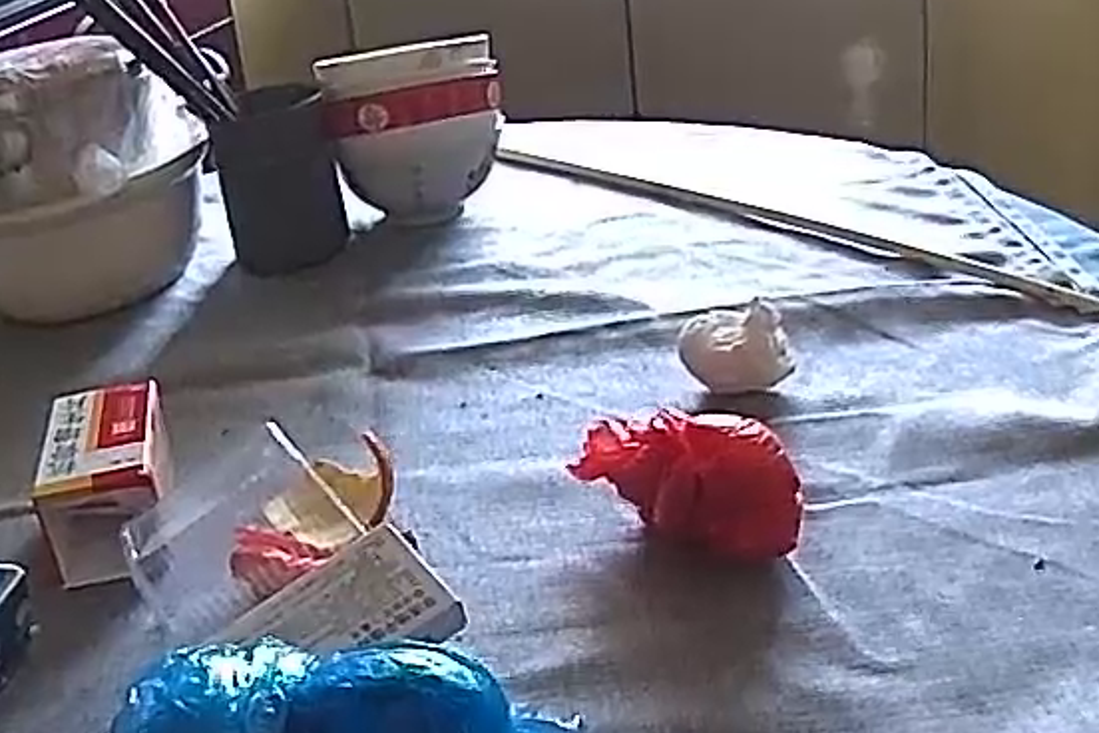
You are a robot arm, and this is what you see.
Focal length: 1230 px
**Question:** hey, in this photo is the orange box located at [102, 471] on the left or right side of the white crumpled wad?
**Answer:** Left

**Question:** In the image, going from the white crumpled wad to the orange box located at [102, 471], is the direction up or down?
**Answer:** Down

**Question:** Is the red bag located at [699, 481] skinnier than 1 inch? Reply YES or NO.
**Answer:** NO

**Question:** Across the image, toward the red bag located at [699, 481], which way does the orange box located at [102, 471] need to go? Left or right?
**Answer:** Right

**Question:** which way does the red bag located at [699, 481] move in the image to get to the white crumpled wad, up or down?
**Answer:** Up

